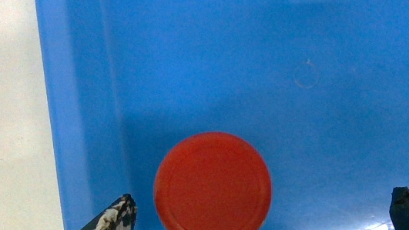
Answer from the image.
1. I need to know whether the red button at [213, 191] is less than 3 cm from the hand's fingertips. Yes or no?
yes
